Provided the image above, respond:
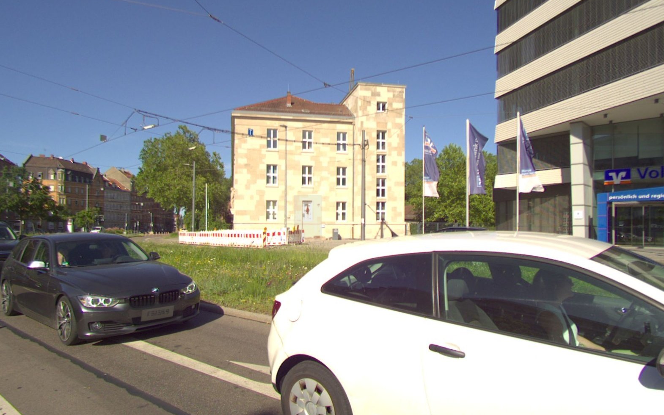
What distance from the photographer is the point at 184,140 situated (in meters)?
68.0

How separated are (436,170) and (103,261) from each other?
2101 centimetres

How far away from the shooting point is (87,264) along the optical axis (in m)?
7.00

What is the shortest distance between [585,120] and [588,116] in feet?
2.84

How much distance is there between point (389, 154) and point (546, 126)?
1543 centimetres

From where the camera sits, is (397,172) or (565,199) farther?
(397,172)

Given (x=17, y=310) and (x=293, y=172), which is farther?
(x=293, y=172)

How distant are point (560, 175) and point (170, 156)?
56833 mm

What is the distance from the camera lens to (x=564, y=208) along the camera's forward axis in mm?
32942

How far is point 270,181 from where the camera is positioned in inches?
1662

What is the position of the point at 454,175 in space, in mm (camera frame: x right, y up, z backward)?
(20606, 5227, -73079)

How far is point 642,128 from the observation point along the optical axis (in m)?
29.4

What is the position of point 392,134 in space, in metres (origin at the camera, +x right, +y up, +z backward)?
(6.02, 7.16, -43.65)

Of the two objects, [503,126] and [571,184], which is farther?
[503,126]

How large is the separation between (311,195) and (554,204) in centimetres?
2126

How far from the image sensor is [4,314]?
22.2 ft

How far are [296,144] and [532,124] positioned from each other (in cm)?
2108

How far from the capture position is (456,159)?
6830 cm

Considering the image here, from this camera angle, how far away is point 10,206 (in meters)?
61.6

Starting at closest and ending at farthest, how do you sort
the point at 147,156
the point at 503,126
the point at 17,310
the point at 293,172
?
1. the point at 17,310
2. the point at 503,126
3. the point at 293,172
4. the point at 147,156

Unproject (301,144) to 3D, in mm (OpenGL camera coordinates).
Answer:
(-3196, 6156, -42831)

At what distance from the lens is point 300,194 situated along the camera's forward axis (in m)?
42.6

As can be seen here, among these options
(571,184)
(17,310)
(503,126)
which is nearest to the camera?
(17,310)
